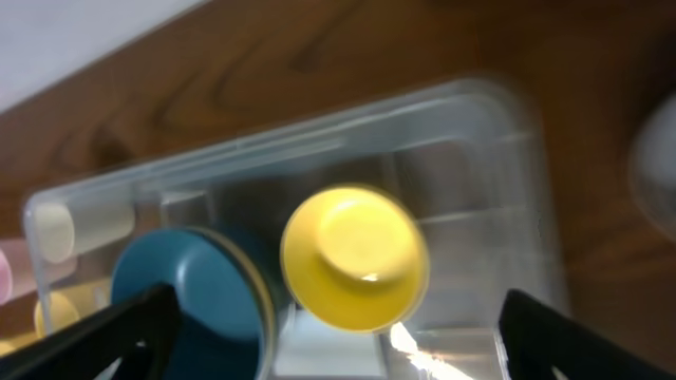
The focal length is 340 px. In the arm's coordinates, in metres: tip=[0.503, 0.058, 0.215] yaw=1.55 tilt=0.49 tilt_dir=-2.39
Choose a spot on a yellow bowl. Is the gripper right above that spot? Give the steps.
Yellow bowl: at (355, 262)
Going straight down, the gripper lands at: (424, 208)
Gap right in the picture: about -0.058 m
Gap up in the picture: about -0.050 m
Picture right, in the arm's axes = (cos(yaw), sin(yaw)) = (cos(1.55), sin(1.55)) = (0.021, 1.000)
Picture up, in the arm's axes = (-sin(yaw), cos(yaw)) = (-1.000, 0.021)
Move = gap right * picture right + gap up * picture up = -0.058 * (0.021, 1.000) + (-0.050) * (-1.000, 0.021) = (0.049, -0.059) m
New position = tip + move = (0.503, 0.058) + (0.049, -0.059) = (0.552, -0.001) m
Distance to move = sqrt(0.049^2 + (-0.059)^2) = 0.077 m
Lined up (within 0.02 m)? 0.077 >= 0.02, so no
